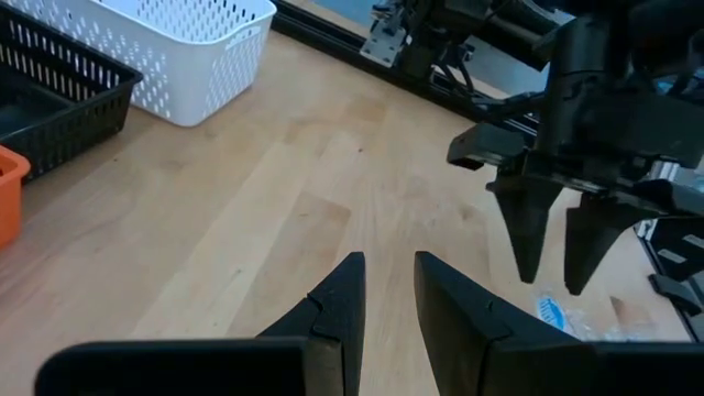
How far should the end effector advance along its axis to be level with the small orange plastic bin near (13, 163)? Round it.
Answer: 3 inches.
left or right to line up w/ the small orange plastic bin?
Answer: Confirmed: left.
